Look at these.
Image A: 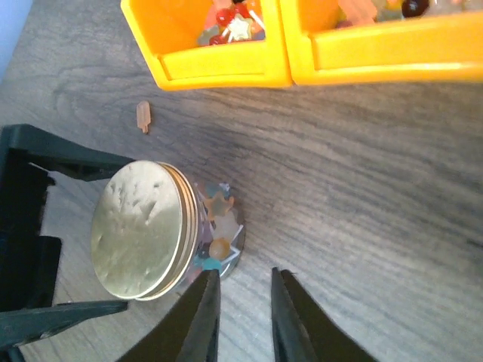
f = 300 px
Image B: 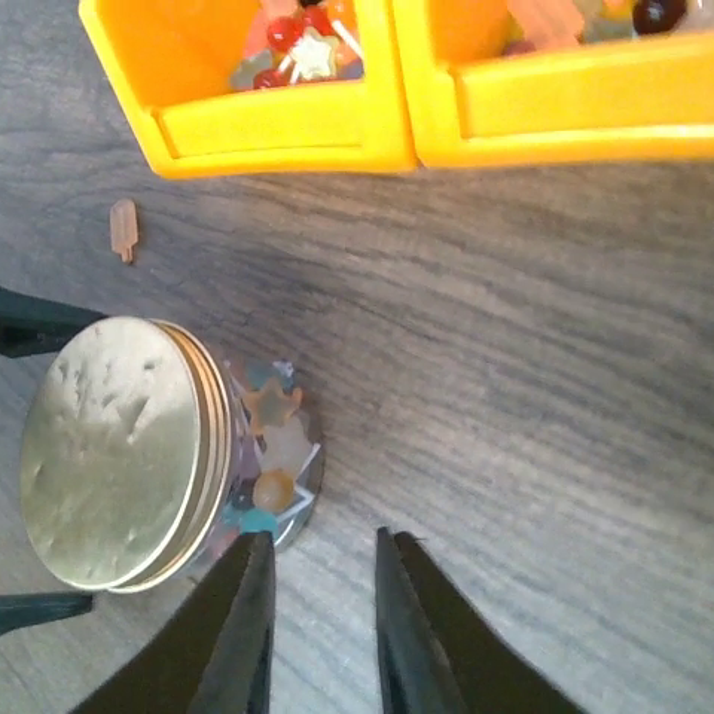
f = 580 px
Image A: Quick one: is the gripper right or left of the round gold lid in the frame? right
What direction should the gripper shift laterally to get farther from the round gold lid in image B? right
